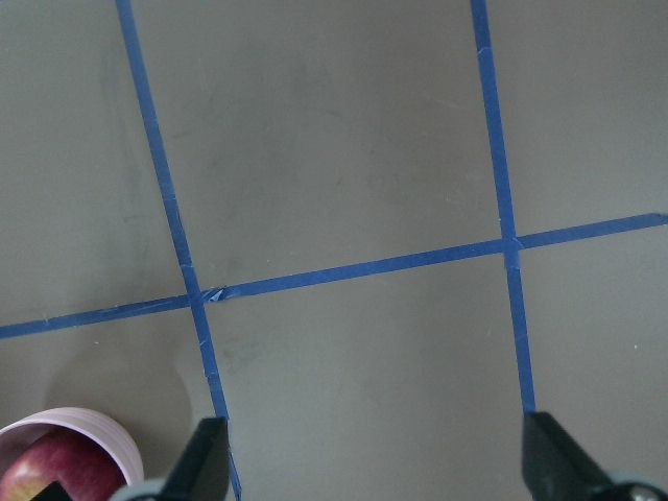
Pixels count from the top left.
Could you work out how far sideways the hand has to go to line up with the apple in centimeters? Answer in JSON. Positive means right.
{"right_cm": -20.0}
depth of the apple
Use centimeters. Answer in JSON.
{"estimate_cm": 33.2}
